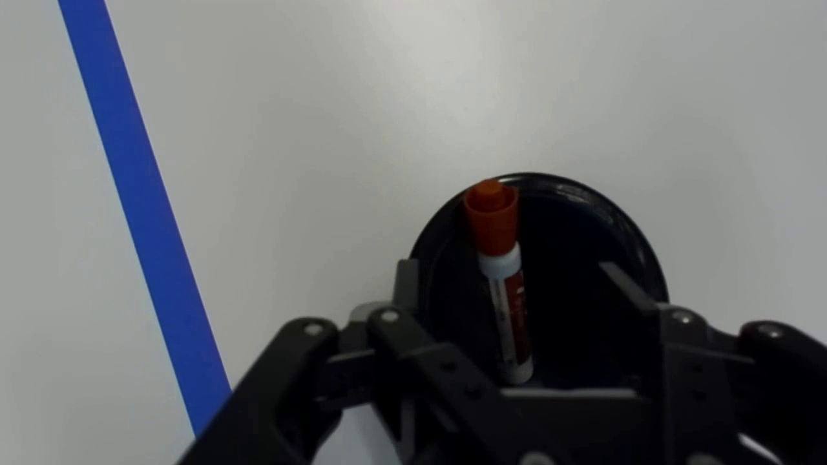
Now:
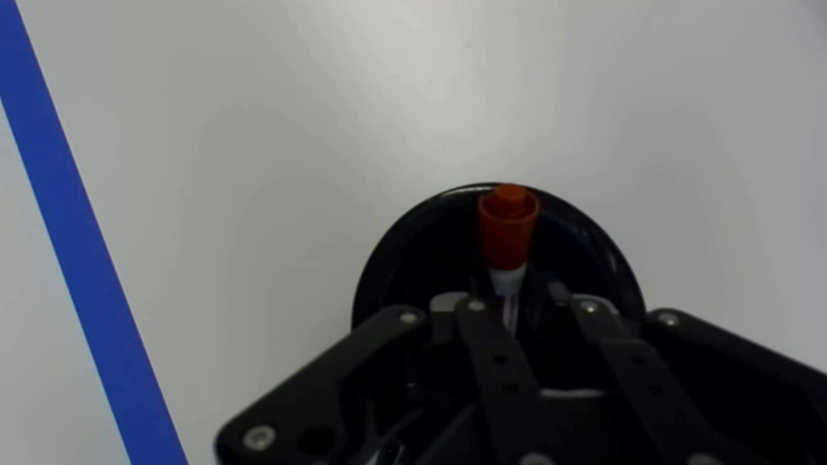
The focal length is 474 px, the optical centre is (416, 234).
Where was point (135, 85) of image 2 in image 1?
[202, 53]
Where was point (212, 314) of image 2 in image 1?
[265, 275]
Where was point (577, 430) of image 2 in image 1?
on the gripper
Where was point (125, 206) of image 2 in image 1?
[188, 169]
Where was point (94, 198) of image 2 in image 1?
[160, 159]
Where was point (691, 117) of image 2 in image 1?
[727, 124]
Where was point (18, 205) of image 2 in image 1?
[89, 160]
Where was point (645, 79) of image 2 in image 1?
[687, 83]
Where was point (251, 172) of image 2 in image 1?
[308, 144]
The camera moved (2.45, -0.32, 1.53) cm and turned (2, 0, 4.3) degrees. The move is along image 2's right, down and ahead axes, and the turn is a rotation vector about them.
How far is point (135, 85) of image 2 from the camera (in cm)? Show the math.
In image 1: (202, 53)
Lens distortion: small
Corrected for the turn = (202, 53) rotated by (-2, 0, -4.3) degrees = (192, 88)
Shift in x = 192 - 135 = 57 px
Pixels from centre = 192 - 416 = -224 px
Depth = (focal length · move right - pixels from centre · move ahead) / shift = (474 · 2.45 - (-224) · 1.53) / 57 = (1161.3 - (-342.72)) / 57 = 1504.02 / 57 = 26.4 cm
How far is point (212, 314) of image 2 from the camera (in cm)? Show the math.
In image 1: (265, 275)
Lens distortion: small
Corrected for the turn = (265, 275) rotated by (-2, 0, -4.3) degrees = (269, 303)
Shift in x = 269 - 212 = 57 px
Pixels from centre = 269 - 416 = -147 px
Depth = (focal length · move right - pixels from centre · move ahead) / shift = (474 · 2.45 - (-147) · 1.53) / 57 = (1161.3 - (-224.91)) / 57 = 1386.21 / 57 = 24.3 cm
